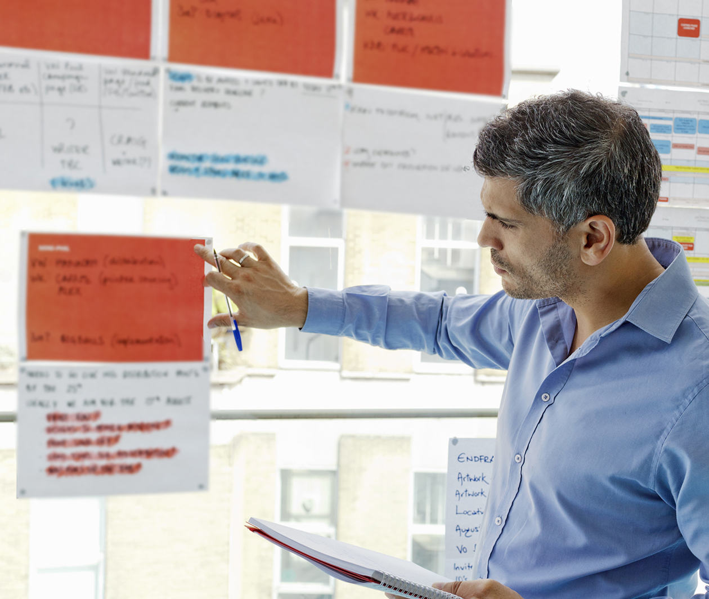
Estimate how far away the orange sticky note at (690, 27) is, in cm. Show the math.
Edges: (677, 27), (700, 27)
True size ≈ 4.9 cm
Apparent size = 700 - 677 = 23 px
Focal length ≈ 640 px
Depth = focal length × true size / apparent size = 640 × 4.9 / 23 = 136.3 cm
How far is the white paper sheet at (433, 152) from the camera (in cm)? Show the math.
Edges: (346, 91), (504, 106)
True size ≈ 30.0 cm
Apparent size = √((504 - 346)² + (106 - 91)²) = 159 px
Depth = focal length × true size / apparent size = 640 × 30.0 / 159 = 120.8 cm
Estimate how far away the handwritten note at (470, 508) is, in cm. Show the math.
Edges: (471, 438), (463, 580)
True size ≈ 29.9 cm
Apparent size = √((471 - 463)² + (580 - 438)²) = 142 px
Depth = focal length × true size / apparent size = 640 × 29.9 / 142 = 134.8 cm
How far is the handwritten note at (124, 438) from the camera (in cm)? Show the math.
Edges: (16, 427), (209, 427)
True size ≈ 34.0 cm
Apparent size = 209 - 16 = 193 px
Depth = focal length × true size / apparent size = 640 × 34.0 / 193 = 112.7 cm
